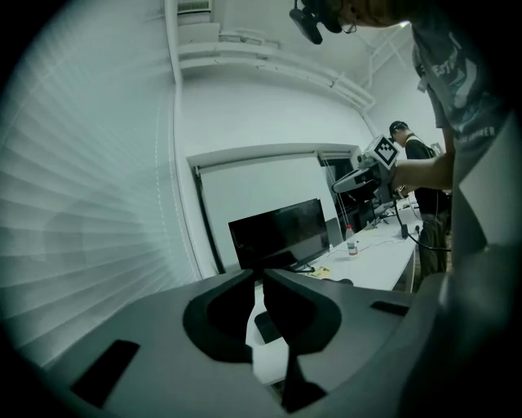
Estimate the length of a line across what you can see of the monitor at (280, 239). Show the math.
Physical size ≈ 34.2 cm
Edge pixels: (273, 210), (288, 265)
Apparent size = √((288 - 273)² + (265 - 210)²) = 57 px
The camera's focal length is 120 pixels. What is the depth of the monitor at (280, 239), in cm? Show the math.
Depth = focal length × physical size / apparent size = 120 × 34.2 / 57 = 72.0 cm
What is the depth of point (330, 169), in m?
1.49
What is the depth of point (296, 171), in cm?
119.4
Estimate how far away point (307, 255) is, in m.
0.73
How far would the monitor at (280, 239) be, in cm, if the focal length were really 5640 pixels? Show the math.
Depth = focal length × physical size / apparent size = 5640 × 34.2 / 57 = 3384.0 cm
